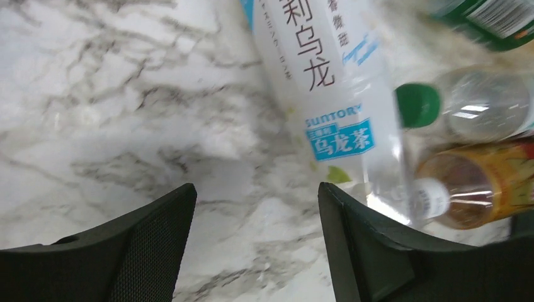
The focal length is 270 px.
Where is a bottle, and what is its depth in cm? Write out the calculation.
Position in the image: (471, 108)
Edge pixels: (465, 68), (465, 143)
Apparent size = 143 − 68 = 75 px
True size ≈ 6.3 cm
Depth = focal length × true size ÷ apparent size = 270 × 6.3 ÷ 75 = 22.7 cm
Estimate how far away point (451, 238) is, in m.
0.297
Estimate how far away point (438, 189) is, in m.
0.201
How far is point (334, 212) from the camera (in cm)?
12.0
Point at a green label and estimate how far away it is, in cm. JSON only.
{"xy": [494, 21], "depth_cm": 17.4}
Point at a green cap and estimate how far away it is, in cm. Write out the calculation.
Position in the image: (417, 95)
Edge pixels: (415, 83), (423, 126)
Apparent size = √((423 − 415)² + (126 − 83)²) = 44 px
True size ≈ 3.0 cm
Depth = focal length × true size ÷ apparent size = 270 × 3.0 ÷ 44 = 18.4 cm
